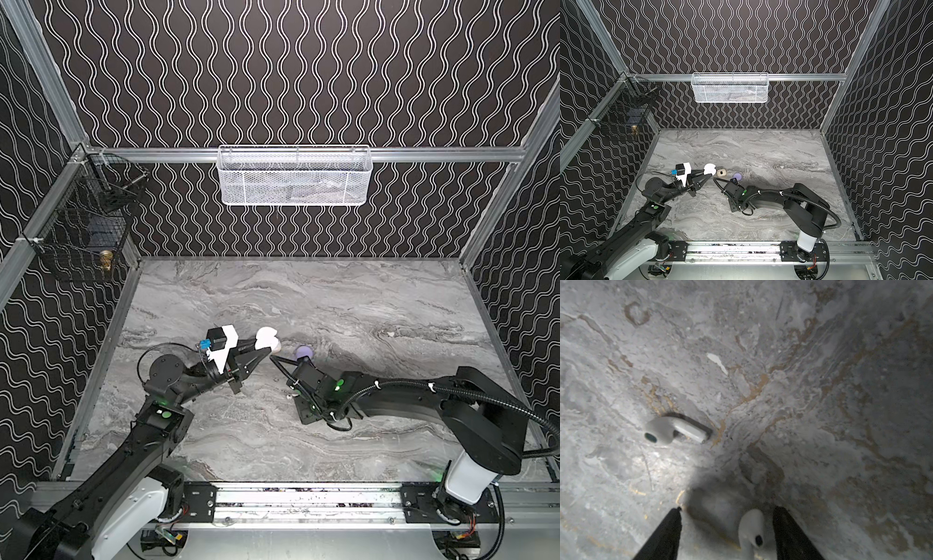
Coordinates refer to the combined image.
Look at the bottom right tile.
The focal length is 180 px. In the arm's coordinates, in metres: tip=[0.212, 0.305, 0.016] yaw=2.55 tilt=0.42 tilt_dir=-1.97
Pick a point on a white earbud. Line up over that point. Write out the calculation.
White earbud: at (750, 527)
Where the gripper would land: (726, 509)
Error right in the picture ≈ 0.014 m
Error up in the picture ≈ -0.010 m
Picture right, in the arm's axes = (cos(yaw), sin(yaw)) = (cos(2.55), sin(2.55)) = (-0.830, 0.558)
Picture up, in the arm's axes = (-sin(yaw), cos(yaw)) = (-0.558, -0.830)
Move = error right × picture right + error up × picture up = 0.014 × (-0.830, 0.558) + (-0.010) × (-0.558, -0.830) = (-0.006, 0.016) m
New position = tip + move = (0.212, 0.305) + (-0.006, 0.016) = (0.206, 0.321) m
Distance to move = √((-0.006)² + 0.016²) = 0.017 m
Lined up already (within 0.02 m)? 0.017 < 0.02, so yes
